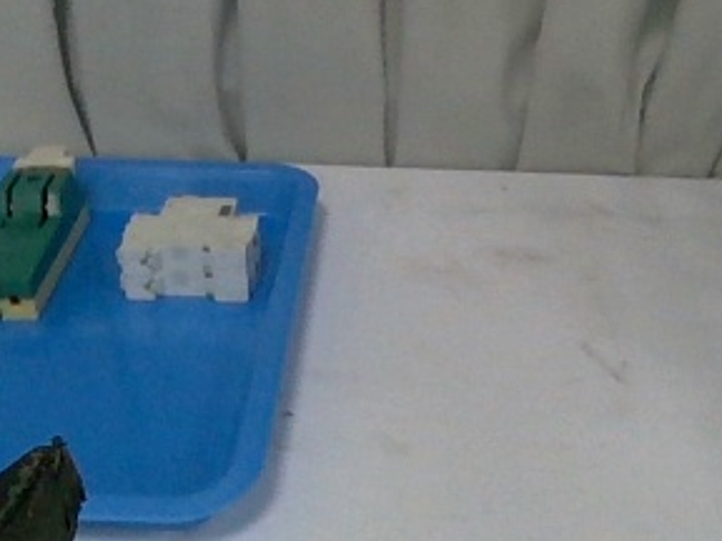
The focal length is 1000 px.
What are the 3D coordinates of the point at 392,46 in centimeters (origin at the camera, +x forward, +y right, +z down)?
(69.7, 2.2, -15.7)

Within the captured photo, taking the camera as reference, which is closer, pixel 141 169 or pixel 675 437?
pixel 675 437

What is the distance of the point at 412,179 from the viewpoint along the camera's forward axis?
0.736 metres

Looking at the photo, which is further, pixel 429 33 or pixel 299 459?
pixel 429 33

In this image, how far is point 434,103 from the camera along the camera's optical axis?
71.3 centimetres

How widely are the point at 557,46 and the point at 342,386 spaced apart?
292mm

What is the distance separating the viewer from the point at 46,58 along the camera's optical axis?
712 millimetres

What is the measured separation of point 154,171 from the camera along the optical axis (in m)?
0.695

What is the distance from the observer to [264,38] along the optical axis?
0.685 meters

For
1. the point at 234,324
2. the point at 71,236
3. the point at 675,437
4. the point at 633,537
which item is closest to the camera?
the point at 633,537

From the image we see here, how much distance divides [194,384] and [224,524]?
99mm

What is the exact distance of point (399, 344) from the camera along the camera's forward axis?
56.1 centimetres

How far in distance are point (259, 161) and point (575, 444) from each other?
1.056ft

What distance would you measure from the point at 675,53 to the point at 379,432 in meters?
0.352

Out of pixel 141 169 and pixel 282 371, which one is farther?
pixel 141 169

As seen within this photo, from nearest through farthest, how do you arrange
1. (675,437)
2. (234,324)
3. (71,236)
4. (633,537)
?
(633,537) → (675,437) → (234,324) → (71,236)

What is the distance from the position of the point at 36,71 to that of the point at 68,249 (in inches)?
6.51

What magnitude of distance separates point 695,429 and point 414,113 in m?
0.318

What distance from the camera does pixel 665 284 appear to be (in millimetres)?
616

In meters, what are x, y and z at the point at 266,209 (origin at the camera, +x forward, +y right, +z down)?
(0.677, -0.063, -0.042)

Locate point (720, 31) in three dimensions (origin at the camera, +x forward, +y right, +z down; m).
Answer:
(0.659, 0.240, -0.160)

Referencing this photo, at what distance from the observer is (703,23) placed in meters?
0.657

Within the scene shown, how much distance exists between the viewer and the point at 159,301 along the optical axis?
0.593 metres
